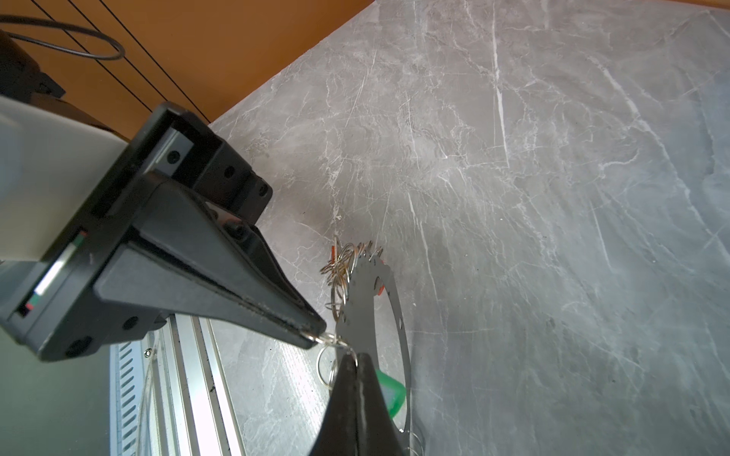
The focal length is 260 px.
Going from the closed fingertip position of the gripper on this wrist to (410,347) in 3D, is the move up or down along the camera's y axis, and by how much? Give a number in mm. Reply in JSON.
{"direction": "down", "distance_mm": 59}

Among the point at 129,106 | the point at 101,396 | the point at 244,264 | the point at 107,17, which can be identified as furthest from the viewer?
the point at 129,106

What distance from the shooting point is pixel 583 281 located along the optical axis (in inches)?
8.67

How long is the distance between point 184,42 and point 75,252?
572mm

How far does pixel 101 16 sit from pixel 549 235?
71.4 centimetres

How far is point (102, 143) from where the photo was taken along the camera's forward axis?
0.318ft

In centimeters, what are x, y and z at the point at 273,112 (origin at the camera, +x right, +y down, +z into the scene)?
(-15.9, -19.2, 49.1)

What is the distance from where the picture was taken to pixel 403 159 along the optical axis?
1.125 feet

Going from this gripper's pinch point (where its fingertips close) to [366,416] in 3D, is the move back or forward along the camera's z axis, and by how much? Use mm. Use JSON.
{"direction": "back", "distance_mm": 30}

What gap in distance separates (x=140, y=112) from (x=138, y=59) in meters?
0.093

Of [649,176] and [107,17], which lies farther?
[107,17]

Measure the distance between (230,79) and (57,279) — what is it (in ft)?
1.972

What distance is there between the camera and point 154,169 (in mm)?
109

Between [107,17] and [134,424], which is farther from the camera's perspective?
[107,17]

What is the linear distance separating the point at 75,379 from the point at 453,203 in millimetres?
515

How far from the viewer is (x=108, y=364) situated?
0.323 m

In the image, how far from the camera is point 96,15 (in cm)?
41.9

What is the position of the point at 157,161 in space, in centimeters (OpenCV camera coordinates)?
(-8.5, -2.3, 11.0)

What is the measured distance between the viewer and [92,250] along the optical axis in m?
0.093

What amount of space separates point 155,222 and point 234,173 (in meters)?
0.051

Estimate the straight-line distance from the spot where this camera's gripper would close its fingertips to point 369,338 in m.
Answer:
0.033

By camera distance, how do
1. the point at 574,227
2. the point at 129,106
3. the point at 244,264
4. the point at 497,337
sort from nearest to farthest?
the point at 244,264, the point at 497,337, the point at 574,227, the point at 129,106

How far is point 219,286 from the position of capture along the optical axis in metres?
0.099

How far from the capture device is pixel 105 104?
487mm

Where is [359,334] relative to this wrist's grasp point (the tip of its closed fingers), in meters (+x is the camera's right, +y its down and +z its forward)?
(0.002, 0.000, 0.026)

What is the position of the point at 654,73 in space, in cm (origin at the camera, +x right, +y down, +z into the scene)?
(34.4, -15.8, 29.5)

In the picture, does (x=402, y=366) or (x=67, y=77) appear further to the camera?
(x=67, y=77)
